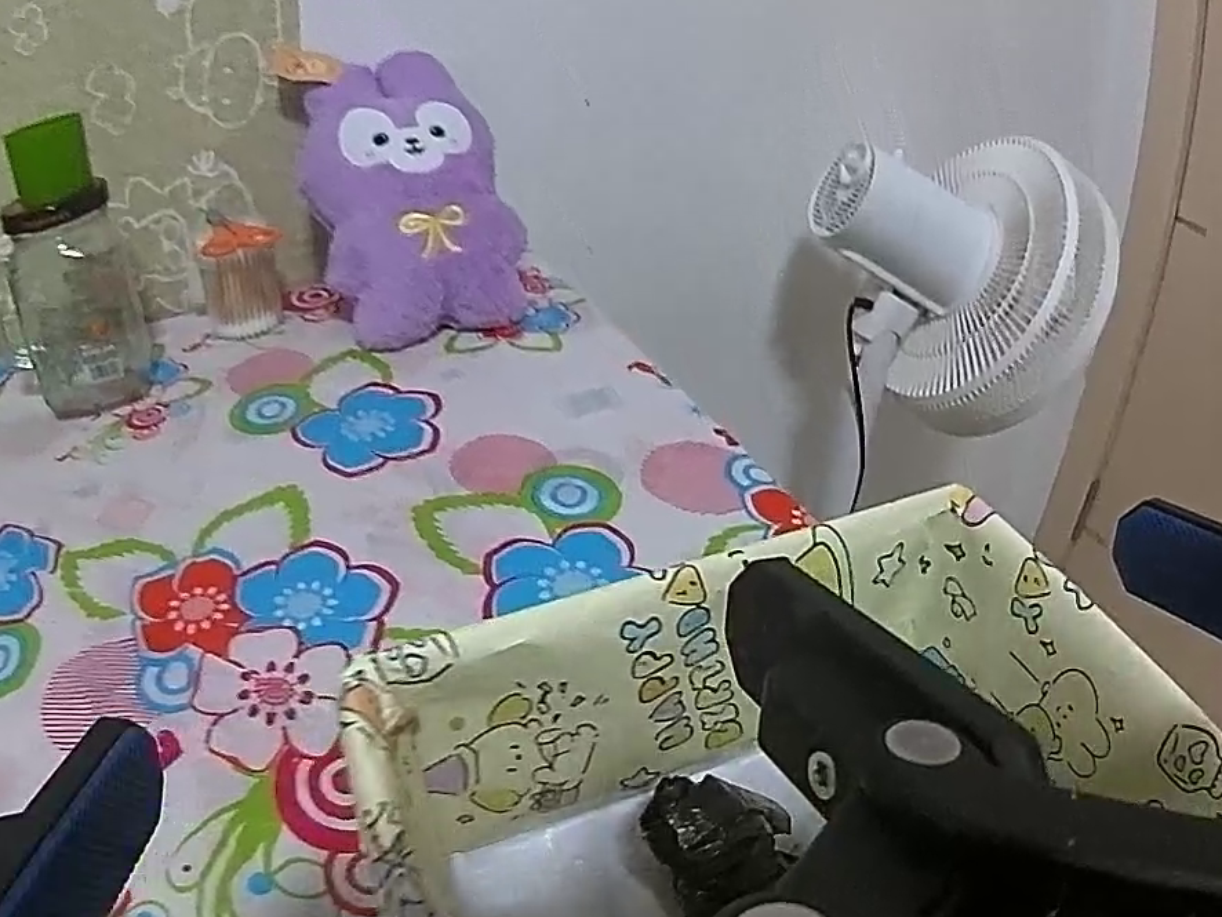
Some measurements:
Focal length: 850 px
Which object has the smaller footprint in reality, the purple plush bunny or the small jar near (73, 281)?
the small jar
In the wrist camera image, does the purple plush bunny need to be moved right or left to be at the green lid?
left
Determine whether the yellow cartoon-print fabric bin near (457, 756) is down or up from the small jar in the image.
down
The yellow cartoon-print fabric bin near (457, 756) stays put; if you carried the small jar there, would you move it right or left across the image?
right
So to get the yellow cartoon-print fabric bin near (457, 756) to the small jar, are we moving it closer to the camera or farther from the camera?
farther
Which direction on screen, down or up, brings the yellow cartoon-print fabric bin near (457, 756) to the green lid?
up
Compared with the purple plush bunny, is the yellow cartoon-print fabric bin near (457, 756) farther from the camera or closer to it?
closer
